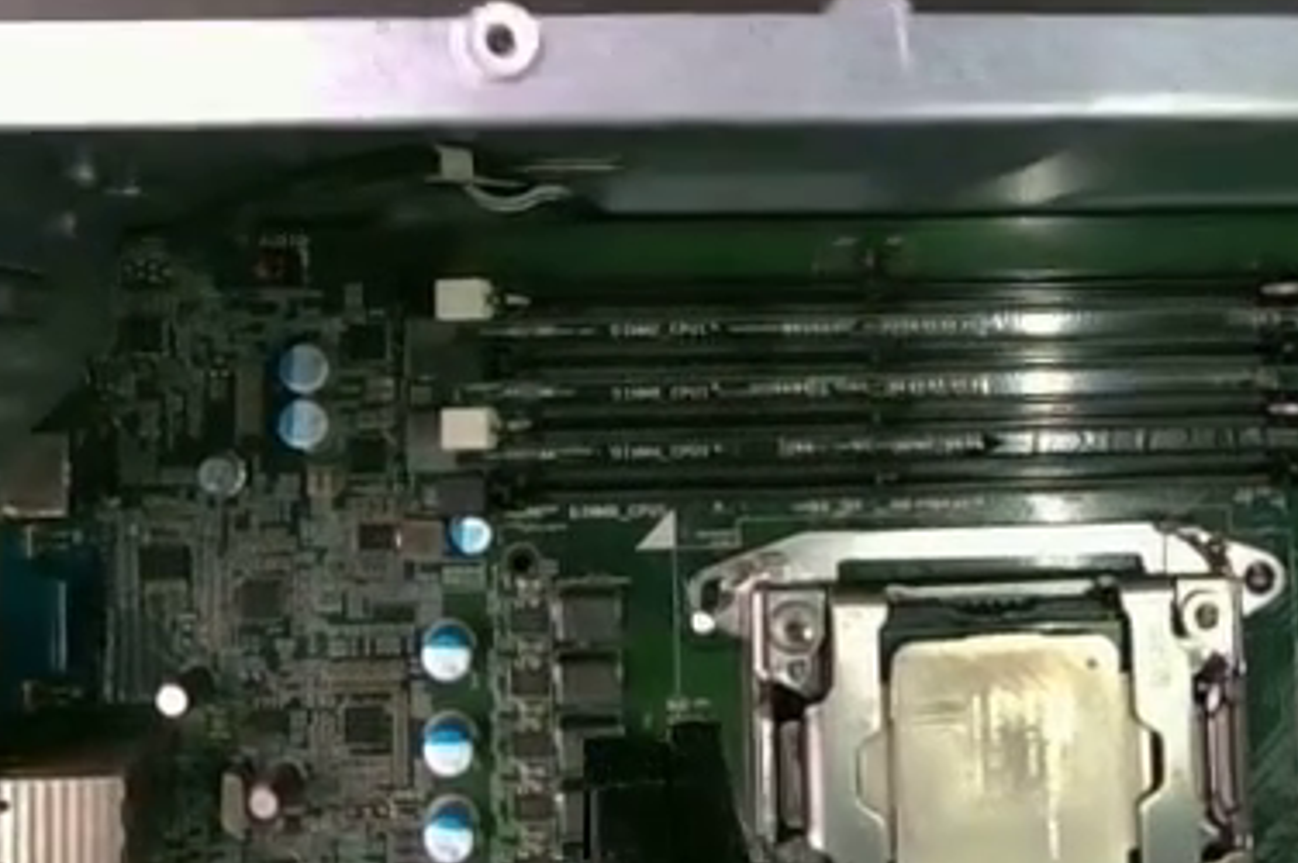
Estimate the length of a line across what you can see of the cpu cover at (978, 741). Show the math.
True size ≈ 8.3 cm
Edges: (747, 747), (1244, 736)
Size in the image = √((1244 − 747)² + (747 − 736)²) = 497 px
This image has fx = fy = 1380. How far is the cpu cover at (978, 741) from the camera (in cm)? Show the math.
Depth = focal length × true size ÷ size in the image = 1380 × 8.3 ÷ 497 = 23.0 cm
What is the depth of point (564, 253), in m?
0.231
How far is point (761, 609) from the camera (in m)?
0.225
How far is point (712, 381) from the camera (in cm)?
23.0
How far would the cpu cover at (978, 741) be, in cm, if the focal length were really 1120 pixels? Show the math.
Depth = focal length × true size ÷ size in the image = 1120 × 8.3 ÷ 497 = 18.7 cm
